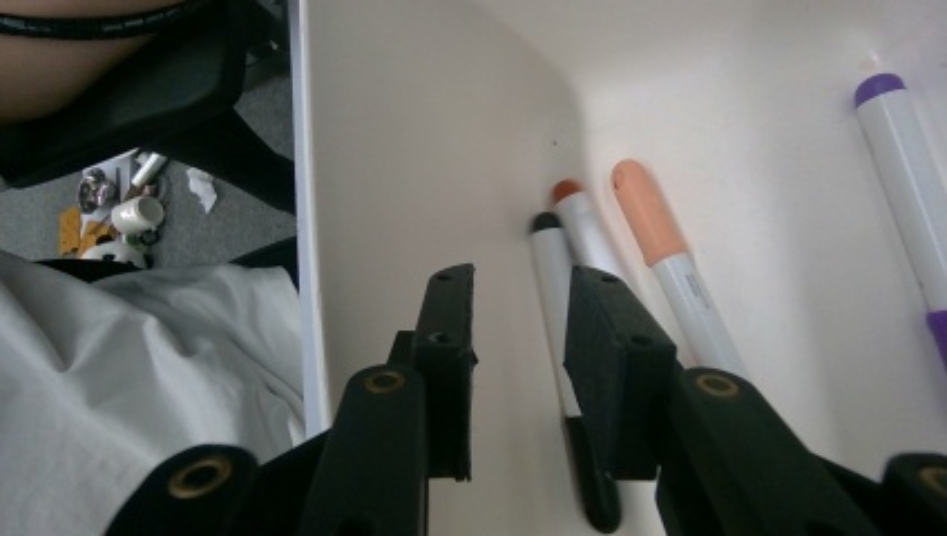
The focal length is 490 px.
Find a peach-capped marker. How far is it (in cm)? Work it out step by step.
Location: (671, 262)
Edges: (659, 282), (695, 264)
Size in pixels = √((695 − 659)² + (282 − 264)²) = 40 px
True size ≈ 1.5 cm
Depth = focal length × true size ÷ size in pixels = 490 × 1.5 ÷ 40 = 18.4 cm
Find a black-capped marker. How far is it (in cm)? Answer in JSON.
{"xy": [550, 302], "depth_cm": 20.5}
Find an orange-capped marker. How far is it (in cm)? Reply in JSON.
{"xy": [581, 228], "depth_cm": 21.1}
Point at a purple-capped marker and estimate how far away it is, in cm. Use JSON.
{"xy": [910, 144], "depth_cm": 17.1}
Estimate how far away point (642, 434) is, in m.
0.076
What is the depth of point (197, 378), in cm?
33.0
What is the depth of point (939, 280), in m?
0.164
